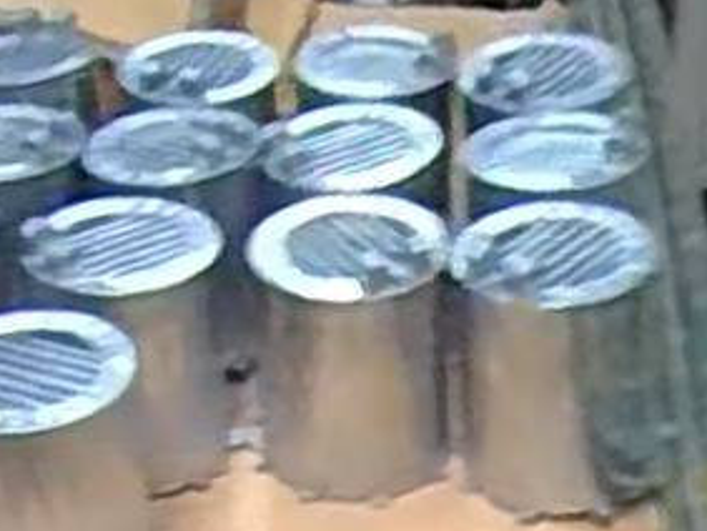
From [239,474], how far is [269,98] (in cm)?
21.0

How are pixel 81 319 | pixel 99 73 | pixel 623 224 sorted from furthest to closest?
pixel 99 73 → pixel 623 224 → pixel 81 319

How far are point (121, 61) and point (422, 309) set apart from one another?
10.78 inches

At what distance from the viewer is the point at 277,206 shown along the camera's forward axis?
77.4 cm

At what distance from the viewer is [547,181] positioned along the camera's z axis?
2.593 feet

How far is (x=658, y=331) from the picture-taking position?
0.718 m

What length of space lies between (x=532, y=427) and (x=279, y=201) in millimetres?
159

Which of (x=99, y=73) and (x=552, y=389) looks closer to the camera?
(x=552, y=389)

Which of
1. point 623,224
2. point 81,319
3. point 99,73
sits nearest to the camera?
point 81,319

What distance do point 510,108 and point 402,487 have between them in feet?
0.679

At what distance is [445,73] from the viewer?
0.867 meters

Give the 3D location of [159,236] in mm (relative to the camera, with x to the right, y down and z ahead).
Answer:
(-89, -13, 747)

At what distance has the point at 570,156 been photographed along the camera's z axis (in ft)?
2.652

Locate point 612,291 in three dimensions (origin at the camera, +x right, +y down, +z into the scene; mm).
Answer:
(107, 11, 697)

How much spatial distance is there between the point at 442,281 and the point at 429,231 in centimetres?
2.3

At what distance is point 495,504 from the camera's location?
0.749 m

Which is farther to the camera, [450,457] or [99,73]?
[99,73]

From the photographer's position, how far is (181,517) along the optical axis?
752 millimetres

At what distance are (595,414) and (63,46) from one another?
1.252 ft

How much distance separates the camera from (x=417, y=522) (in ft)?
2.461

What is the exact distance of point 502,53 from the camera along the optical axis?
89.6cm

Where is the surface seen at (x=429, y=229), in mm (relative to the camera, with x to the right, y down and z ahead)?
(33, -16, 732)

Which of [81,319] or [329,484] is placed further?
[329,484]
